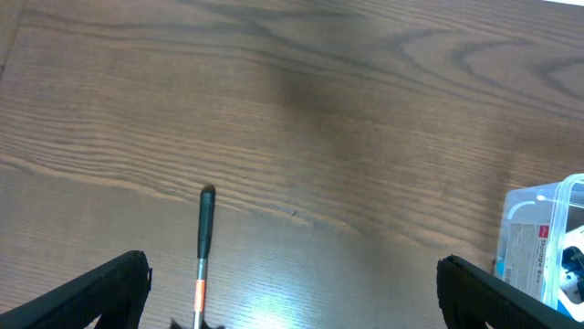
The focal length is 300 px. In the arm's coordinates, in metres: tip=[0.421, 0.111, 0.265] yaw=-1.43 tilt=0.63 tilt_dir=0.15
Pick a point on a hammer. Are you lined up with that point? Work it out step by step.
Hammer: at (205, 229)
Going straight down, the gripper lands at: (295, 230)
Error right in the picture ≈ -0.108 m
Error up in the picture ≈ -0.001 m
Picture right, in the arm's axes = (cos(yaw), sin(yaw)) = (cos(-1.43), sin(-1.43)) = (0.140, -0.990)
Picture up, in the arm's axes = (-sin(yaw), cos(yaw)) = (0.990, 0.140)
Move = error right × picture right + error up × picture up = -0.108 × (0.140, -0.990) + (-0.001) × (0.990, 0.140) = (-0.016, 0.107) m
Target = tip + move = (0.421, 0.111) + (-0.016, 0.107) = (0.405, 0.218) m
Distance to move = √((-0.016)² + 0.107²) = 0.108 m
Lined up (within 0.02 m)? 0.108 ≥ 0.02, so no
